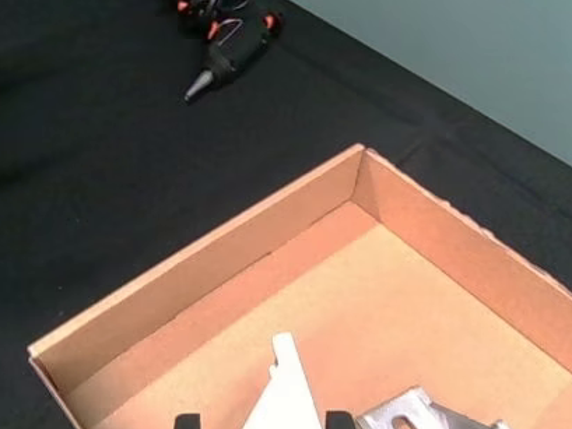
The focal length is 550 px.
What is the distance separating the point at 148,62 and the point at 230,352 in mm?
248

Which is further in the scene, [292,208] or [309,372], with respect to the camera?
[292,208]

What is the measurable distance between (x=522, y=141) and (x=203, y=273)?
241mm

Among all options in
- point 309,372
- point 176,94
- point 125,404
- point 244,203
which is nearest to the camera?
point 125,404

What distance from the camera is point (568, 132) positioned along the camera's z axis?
0.662 metres

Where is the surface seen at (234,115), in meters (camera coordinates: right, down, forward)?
(-0.036, -0.068, 0.379)

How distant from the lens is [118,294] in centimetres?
23.1

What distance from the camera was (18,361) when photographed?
0.807 feet

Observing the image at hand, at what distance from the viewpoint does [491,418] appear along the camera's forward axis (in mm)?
253

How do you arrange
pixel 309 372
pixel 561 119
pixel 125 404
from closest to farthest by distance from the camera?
pixel 125 404, pixel 309 372, pixel 561 119

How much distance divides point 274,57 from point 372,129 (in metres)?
0.102

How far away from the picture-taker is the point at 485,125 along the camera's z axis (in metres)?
0.393

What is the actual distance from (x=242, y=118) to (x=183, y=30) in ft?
0.381

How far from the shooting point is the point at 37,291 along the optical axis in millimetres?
272

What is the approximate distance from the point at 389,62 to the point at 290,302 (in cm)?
23.5

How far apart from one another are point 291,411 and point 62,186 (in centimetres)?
23.0

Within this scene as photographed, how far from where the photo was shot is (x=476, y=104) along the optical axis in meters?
0.735

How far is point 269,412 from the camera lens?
151 mm

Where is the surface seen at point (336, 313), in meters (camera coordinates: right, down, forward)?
(0.025, 0.050, 0.281)

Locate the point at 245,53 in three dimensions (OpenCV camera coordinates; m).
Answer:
(-0.030, -0.116, 0.404)

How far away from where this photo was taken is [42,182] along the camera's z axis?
1.056ft

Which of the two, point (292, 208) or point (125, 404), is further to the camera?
point (292, 208)

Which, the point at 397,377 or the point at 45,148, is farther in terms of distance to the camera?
the point at 45,148
